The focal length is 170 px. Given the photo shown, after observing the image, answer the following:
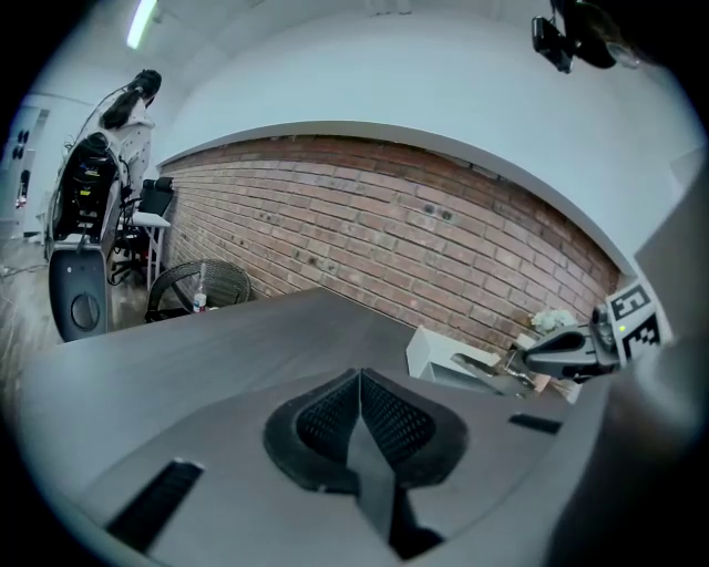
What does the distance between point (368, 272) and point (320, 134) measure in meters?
0.692

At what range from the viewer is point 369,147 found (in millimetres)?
603

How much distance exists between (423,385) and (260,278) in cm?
91.7

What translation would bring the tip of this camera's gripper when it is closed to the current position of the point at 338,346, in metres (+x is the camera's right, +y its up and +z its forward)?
(-0.046, -0.078, 0.232)

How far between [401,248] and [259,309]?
19.98 inches

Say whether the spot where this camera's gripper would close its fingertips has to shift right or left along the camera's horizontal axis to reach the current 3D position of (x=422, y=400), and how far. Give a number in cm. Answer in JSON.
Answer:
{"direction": "right", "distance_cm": 2.2}

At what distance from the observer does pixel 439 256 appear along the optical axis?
57.2 cm

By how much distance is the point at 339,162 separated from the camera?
2.122ft

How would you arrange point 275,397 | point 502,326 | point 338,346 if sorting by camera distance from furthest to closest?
1. point 502,326
2. point 338,346
3. point 275,397

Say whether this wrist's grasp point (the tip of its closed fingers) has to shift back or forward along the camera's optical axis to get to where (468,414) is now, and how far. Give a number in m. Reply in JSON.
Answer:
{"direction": "back", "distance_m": 0.060}

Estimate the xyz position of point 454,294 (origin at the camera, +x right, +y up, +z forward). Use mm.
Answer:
(363, -36, 565)

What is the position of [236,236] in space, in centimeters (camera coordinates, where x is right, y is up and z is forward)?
(-71.7, 28.7, 85.8)

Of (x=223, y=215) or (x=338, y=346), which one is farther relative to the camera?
(x=223, y=215)

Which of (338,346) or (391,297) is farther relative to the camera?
(391,297)

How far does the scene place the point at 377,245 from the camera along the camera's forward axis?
63.4 centimetres

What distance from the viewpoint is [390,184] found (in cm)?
59.7

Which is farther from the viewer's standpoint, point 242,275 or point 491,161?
point 242,275

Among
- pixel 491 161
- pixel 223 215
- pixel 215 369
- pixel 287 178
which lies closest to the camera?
pixel 215 369

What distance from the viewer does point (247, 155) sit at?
807 mm

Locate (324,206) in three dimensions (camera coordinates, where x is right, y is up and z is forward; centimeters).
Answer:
(-14.0, 34.0, 68.4)

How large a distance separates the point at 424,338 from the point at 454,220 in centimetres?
46.7

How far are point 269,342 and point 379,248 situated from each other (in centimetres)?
49.9

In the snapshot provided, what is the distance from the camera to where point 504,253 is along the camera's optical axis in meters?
0.497

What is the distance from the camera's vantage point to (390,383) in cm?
8.4

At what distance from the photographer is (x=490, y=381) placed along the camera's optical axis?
0.602 ft

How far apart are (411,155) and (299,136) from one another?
60.0cm

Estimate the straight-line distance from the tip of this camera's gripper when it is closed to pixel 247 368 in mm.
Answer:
196
